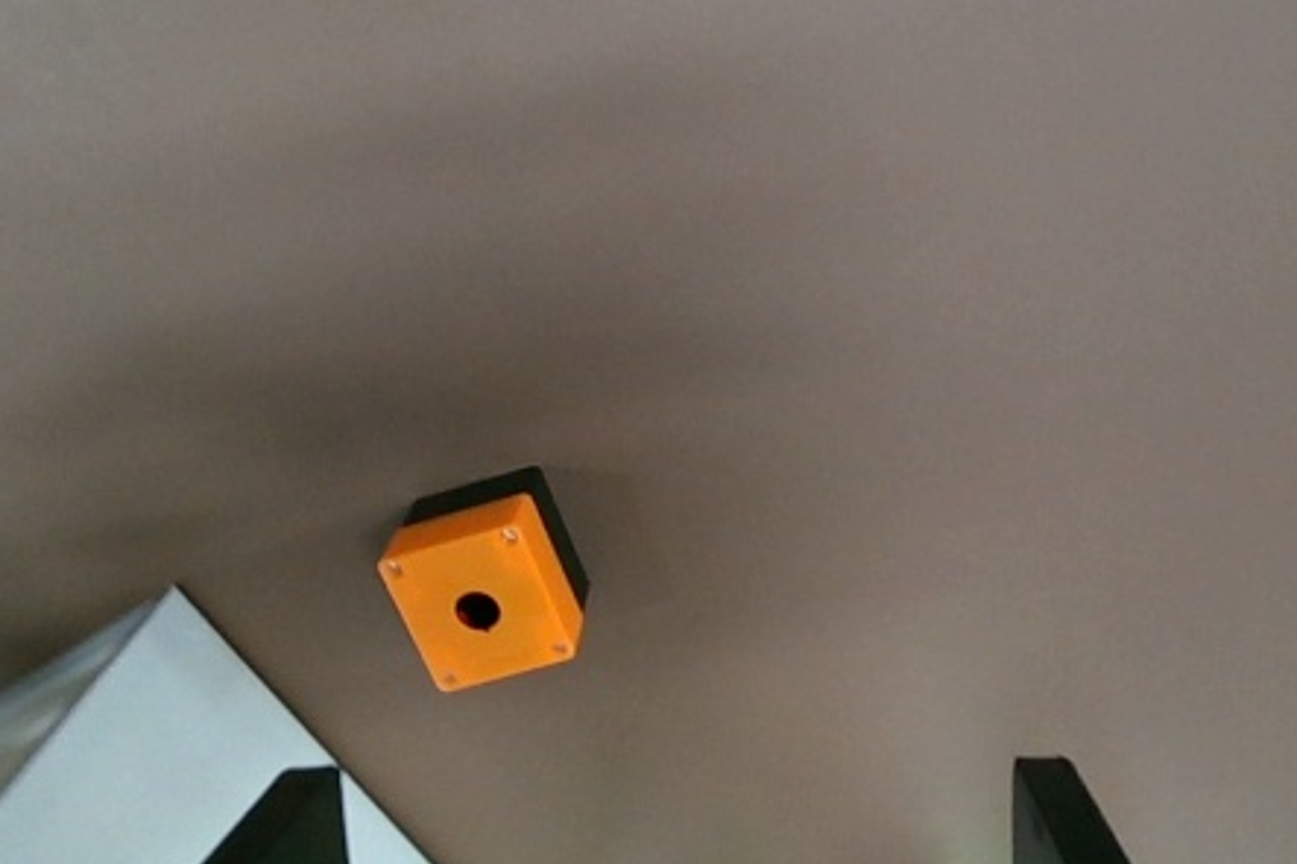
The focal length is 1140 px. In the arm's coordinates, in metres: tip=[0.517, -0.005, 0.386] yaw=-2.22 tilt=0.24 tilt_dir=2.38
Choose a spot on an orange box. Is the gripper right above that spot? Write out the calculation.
Orange box: pixel (487, 581)
Spot straight below the gripper: (745, 201)
Offset right in the picture ~ -0.122 m
Offset up in the picture ~ -0.167 m
Picture right, in the arm's axes = (cos(yaw), sin(yaw)) = (cos(-2.22), sin(-2.22)) = (-0.605, -0.797)
Picture up, in the arm's axes = (-sin(yaw), cos(yaw)) = (0.797, -0.605)
Move = offset right * picture right + offset up * picture up = -0.122 * (-0.605, -0.797) + (-0.167) * (0.797, -0.605) = (-0.059, 0.198) m
New position = tip + move = (0.517, -0.005) + (-0.059, 0.198) = (0.458, 0.193) m
Distance to move = sqrt((-0.059)**2 + 0.198**2) = 0.207 m
Lined up (within 0.02 m)? 0.207 >= 0.02, so no
